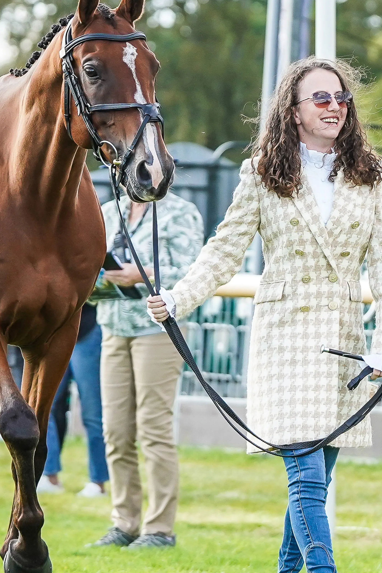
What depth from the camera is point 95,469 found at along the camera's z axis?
1403 centimetres

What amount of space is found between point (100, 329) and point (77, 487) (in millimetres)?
1316

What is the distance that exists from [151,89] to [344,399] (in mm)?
1360

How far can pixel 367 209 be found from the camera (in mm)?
7033

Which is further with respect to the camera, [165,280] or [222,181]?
[222,181]

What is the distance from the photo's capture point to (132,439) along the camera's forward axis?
1093 centimetres

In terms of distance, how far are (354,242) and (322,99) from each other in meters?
0.54

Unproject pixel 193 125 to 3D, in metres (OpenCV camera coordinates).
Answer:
(0.09, -5.34, 63.15)

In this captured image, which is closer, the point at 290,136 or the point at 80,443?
the point at 290,136

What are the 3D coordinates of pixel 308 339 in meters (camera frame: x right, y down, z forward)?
(0.42, 0.19, 6.89)

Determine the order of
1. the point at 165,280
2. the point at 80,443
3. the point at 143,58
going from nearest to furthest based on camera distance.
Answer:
1. the point at 143,58
2. the point at 165,280
3. the point at 80,443

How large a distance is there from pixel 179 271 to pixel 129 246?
275 centimetres

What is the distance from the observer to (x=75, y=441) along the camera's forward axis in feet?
63.1

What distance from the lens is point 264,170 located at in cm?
704

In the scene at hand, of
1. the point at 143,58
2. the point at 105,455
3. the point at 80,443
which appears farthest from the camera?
the point at 80,443

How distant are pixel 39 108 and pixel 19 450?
133cm

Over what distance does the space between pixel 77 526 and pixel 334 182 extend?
16.6 feet

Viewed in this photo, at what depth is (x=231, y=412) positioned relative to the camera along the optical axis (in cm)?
710

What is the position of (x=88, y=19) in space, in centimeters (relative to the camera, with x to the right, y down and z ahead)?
(-37, -97, 689)

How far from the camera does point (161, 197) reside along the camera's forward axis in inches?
247

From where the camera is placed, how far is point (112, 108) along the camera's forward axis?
21.3 ft

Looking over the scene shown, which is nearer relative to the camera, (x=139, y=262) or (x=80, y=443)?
(x=139, y=262)

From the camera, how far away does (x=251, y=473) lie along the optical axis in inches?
620
